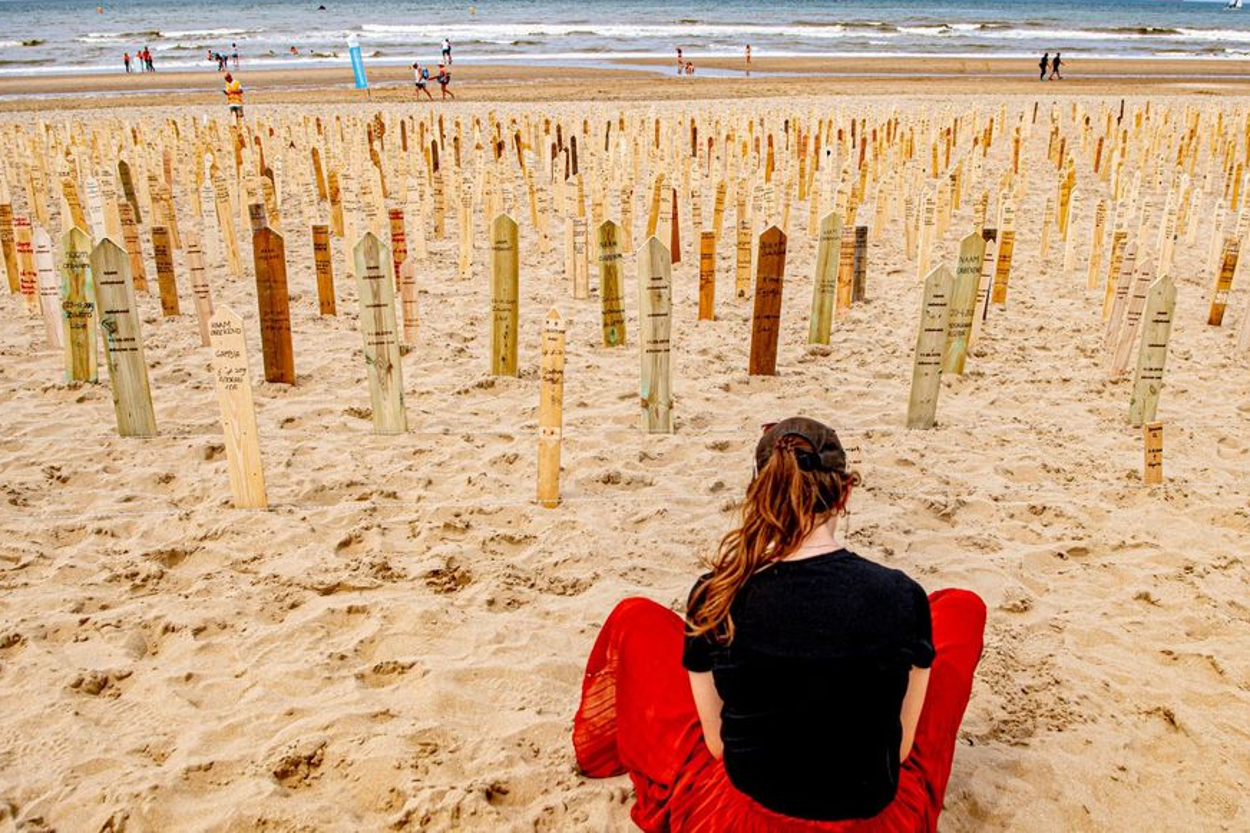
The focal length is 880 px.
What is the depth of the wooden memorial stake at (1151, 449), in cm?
424.6
